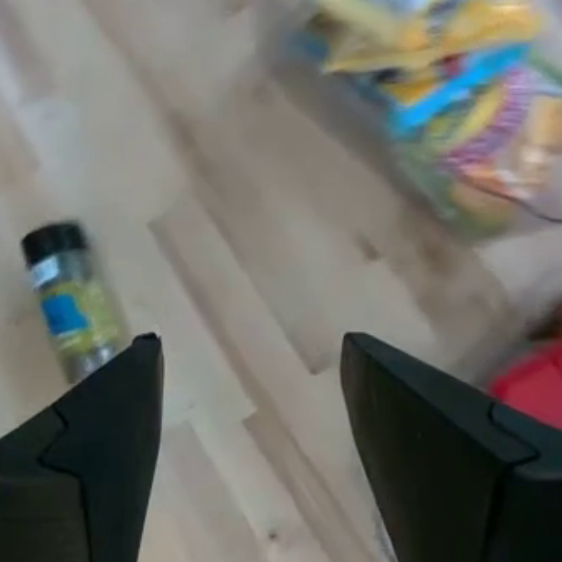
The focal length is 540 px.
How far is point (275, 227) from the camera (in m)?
0.39
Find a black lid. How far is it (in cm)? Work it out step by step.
Position in the image: (57, 239)
Opposite edges: (22, 250), (83, 232)
Size in the image = √((83 − 22)² + (250 − 232)²) = 64 px
Real size ≈ 4.1 cm
Distance from the camera = focal length × real size / size in the image = 540 × 4.1 / 64 = 34.6 cm
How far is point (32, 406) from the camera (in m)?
0.38
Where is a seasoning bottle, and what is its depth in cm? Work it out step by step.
Position in the image: (75, 307)
Opposite edges: (42, 310), (102, 289)
Size in the image = √((102 − 42)² + (310 − 289)²) = 64 px
Real size ≈ 4.0 cm
Distance from the camera = focal length × real size / size in the image = 540 × 4.0 / 64 = 33.8 cm
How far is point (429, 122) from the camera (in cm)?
34.9
